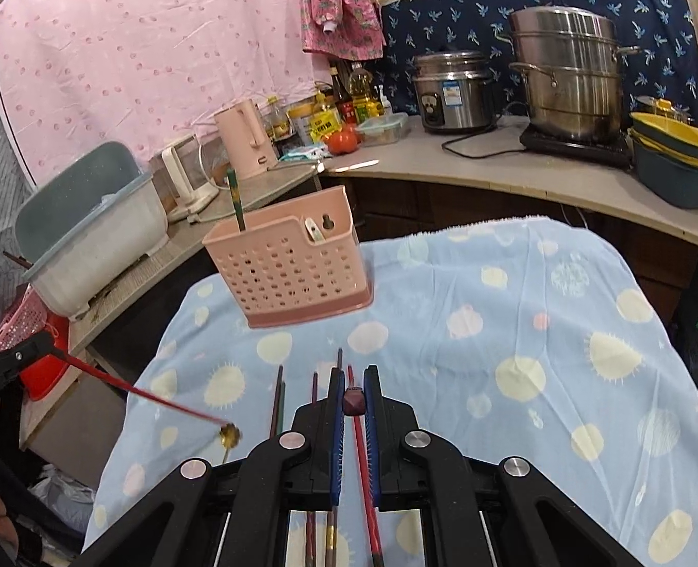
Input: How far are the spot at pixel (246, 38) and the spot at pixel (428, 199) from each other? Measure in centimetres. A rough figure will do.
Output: 90
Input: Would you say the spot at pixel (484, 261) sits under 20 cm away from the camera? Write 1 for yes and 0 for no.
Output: 0
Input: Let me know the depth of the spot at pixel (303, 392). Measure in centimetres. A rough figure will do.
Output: 33
